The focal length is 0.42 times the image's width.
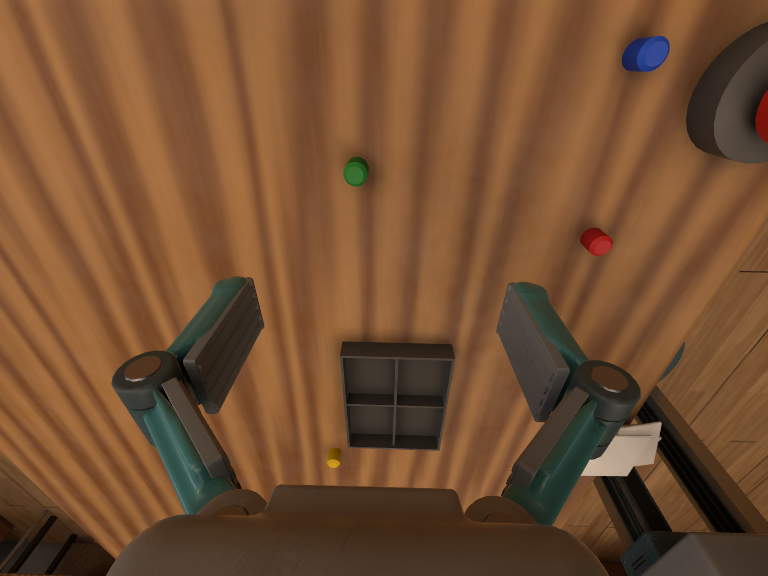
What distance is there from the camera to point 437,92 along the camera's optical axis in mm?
261

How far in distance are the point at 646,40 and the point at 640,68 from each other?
0.052ft

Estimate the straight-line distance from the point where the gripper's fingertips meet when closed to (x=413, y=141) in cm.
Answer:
19.4

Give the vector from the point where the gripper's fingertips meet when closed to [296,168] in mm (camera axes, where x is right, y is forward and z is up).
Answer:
(-74, 159, 110)

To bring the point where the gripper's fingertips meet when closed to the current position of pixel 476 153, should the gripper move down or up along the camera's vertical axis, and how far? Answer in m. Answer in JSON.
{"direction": "up", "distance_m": 0.119}

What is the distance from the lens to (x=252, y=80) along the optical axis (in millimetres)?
261

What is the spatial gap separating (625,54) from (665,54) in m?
0.025

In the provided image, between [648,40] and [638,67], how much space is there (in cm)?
1.5

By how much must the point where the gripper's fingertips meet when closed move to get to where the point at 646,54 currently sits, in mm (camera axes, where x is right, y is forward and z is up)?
(177, 90, 162)

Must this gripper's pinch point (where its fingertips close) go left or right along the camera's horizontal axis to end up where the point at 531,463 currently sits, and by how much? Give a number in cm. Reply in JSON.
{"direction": "right", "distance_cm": 3.2}

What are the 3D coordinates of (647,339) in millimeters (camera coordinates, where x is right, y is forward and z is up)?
(301, 389, -59)

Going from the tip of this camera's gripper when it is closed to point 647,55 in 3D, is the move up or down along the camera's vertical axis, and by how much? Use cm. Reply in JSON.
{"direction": "up", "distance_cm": 16.1}

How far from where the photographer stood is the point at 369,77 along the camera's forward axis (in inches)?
10.13

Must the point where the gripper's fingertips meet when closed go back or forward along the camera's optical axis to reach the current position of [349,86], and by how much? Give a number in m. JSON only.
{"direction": "forward", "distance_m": 0.125}

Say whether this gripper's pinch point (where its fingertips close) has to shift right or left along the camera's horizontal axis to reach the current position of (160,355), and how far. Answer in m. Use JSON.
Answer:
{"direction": "left", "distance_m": 0.060}

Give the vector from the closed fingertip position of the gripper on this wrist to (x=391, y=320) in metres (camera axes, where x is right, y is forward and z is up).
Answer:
(0.010, 0.249, -0.030)

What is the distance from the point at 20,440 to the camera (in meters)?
0.541

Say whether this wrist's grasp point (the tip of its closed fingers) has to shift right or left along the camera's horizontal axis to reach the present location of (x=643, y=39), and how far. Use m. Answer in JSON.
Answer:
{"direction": "right", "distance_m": 0.178}

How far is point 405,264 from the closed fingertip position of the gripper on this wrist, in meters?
0.212

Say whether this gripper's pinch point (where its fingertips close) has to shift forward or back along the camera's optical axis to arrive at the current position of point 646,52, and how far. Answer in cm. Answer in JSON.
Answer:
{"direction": "forward", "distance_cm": 9.0}
